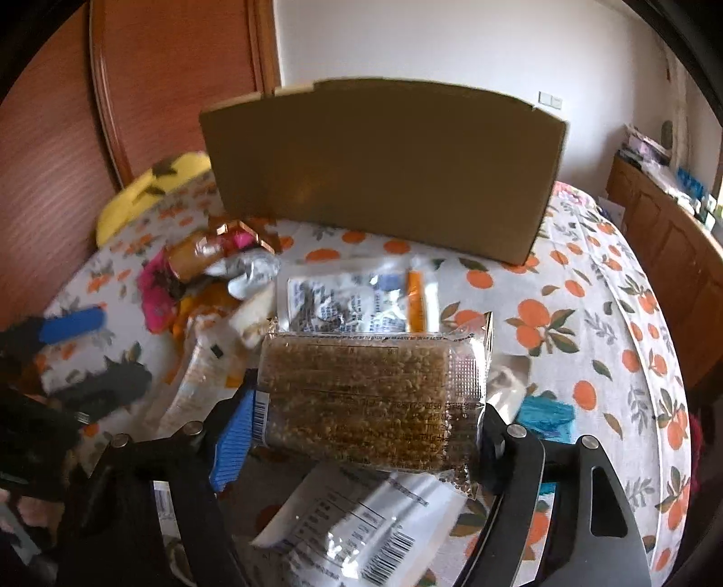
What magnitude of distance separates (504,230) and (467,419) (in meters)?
0.158

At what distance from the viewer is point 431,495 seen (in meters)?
0.087

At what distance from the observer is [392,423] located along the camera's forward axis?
79 millimetres

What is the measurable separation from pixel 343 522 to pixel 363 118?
0.217 m

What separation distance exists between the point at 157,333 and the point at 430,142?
23.2cm

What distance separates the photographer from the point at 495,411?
0.260ft

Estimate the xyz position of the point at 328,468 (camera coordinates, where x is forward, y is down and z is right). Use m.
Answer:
(0.099, 0.069, -0.010)

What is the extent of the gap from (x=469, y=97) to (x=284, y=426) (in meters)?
0.192

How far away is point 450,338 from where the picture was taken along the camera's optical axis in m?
0.085

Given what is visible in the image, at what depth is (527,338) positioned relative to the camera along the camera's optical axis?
5.95 inches

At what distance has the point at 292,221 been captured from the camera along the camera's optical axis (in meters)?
0.254

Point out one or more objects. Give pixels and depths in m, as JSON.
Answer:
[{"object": "grain-bar pack", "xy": [361, 397], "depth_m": 0.085}]

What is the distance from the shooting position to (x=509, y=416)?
0.351 ft

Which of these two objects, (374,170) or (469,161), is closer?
(469,161)

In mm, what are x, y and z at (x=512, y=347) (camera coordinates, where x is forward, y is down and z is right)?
(148, 30, 96)

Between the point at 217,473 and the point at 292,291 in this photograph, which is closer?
the point at 217,473

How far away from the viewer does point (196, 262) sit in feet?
0.594

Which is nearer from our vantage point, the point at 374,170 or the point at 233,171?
the point at 374,170
